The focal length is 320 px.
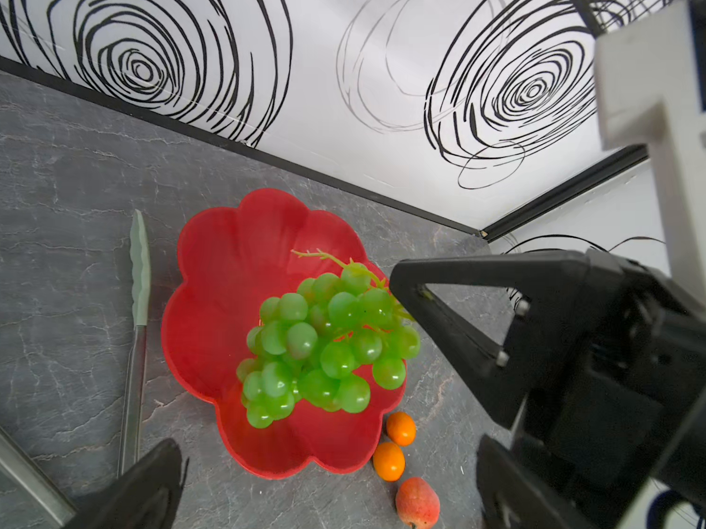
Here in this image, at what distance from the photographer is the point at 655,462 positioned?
0.278 ft

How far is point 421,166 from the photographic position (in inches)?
22.30

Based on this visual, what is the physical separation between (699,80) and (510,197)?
0.673 metres

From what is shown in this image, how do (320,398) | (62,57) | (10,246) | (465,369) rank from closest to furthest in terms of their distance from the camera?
(465,369) → (320,398) → (10,246) → (62,57)

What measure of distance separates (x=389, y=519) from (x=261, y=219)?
314mm

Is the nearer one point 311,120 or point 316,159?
point 311,120

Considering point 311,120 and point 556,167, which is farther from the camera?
point 556,167

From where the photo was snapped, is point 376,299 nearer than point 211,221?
Yes

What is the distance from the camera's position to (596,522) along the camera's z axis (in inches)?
3.67

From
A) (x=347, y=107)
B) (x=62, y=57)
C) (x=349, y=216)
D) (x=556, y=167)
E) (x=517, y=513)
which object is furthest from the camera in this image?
(x=556, y=167)

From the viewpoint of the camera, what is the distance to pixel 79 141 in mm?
270

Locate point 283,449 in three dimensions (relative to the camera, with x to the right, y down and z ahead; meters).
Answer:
(-0.055, 0.136, 0.242)

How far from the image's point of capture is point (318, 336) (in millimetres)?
176

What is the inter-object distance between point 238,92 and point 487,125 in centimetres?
37.6

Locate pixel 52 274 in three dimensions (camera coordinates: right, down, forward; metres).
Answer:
(-0.224, 0.007, 0.220)

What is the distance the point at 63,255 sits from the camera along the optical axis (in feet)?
0.751

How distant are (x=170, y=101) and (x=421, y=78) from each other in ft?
1.018

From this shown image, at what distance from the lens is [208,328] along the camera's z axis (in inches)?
10.10

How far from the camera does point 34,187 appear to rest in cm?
23.5

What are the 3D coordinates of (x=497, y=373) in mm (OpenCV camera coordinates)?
(57, 41, 131)

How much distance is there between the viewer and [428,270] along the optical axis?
0.153 m

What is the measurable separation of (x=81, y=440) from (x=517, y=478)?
0.257 metres

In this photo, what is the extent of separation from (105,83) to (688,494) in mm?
493
